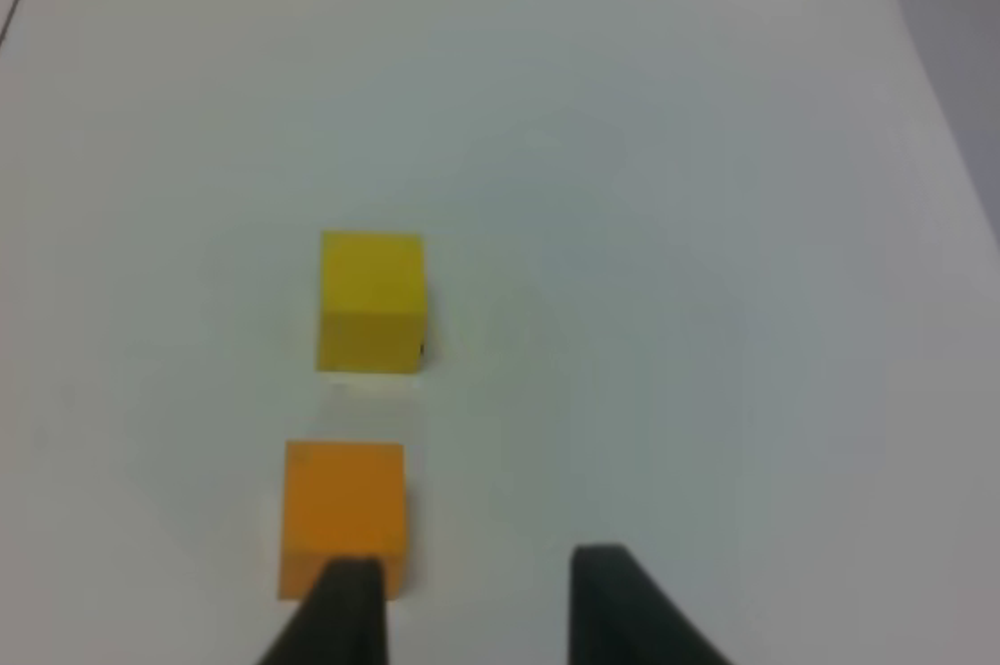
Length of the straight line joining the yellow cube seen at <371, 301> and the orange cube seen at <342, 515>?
Around 8.8 cm
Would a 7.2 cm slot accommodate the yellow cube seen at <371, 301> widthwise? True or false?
True
